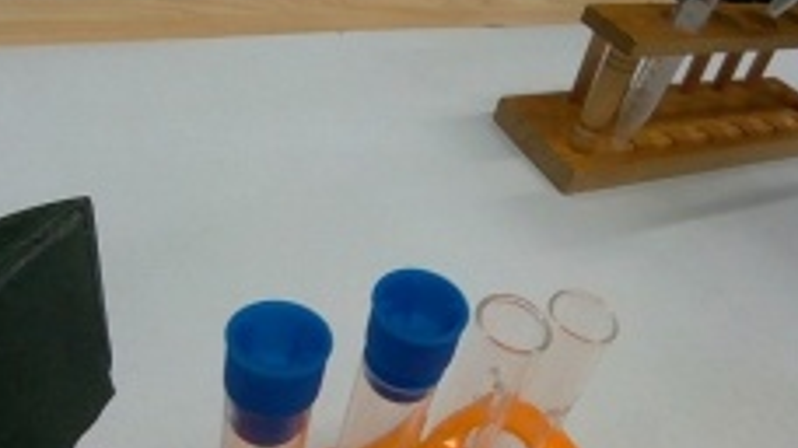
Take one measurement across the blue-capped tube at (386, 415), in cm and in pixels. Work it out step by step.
Real size ≈ 1.5 cm
Endpoints: (351, 401), (423, 430)
Size in the image = sqrt((423 - 351)^2 + (430 - 401)^2) = 78 px
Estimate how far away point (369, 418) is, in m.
0.14
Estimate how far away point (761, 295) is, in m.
0.35
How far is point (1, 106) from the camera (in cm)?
32.8
